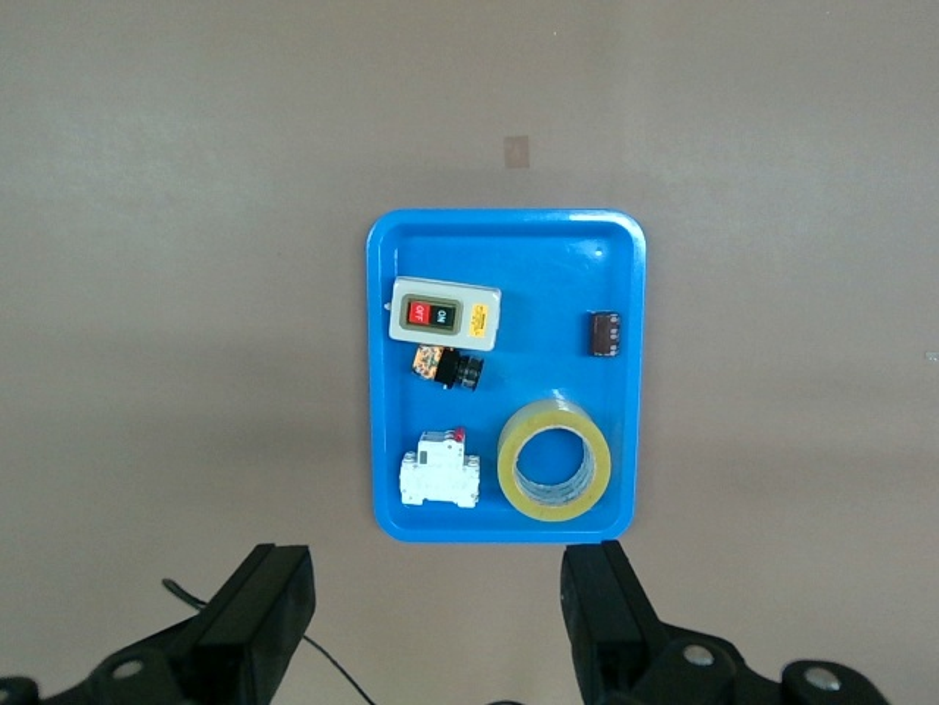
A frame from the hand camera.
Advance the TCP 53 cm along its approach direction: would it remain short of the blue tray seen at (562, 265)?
no
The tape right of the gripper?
yes
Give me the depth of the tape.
about 56.4 cm
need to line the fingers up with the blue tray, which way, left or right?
right
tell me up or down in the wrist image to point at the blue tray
up
